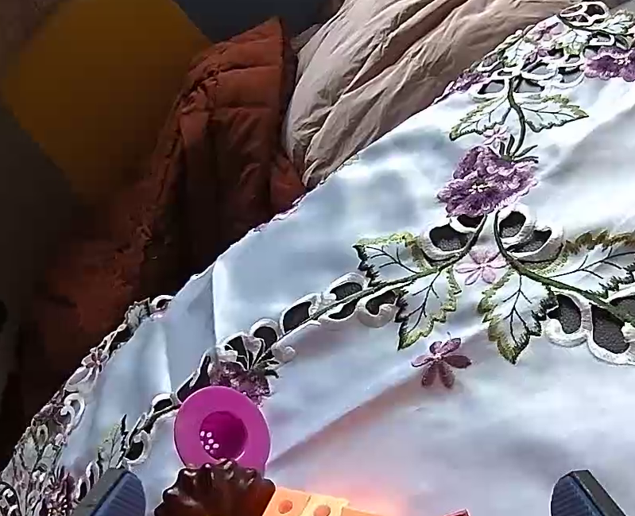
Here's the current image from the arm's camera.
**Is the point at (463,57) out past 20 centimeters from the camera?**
yep

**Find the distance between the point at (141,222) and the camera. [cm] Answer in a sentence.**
Looking through the camera, the point at (141,222) is about 66.0 centimeters away.

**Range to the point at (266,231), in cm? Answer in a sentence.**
Measured from the camera, the point at (266,231) is 40.2 centimeters away.

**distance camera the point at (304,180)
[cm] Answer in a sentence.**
In this image, the depth of the point at (304,180) is roughly 57.3 centimeters.

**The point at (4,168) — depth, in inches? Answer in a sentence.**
The range from the camera to the point at (4,168) is 33.9 inches.

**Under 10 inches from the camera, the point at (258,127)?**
nope

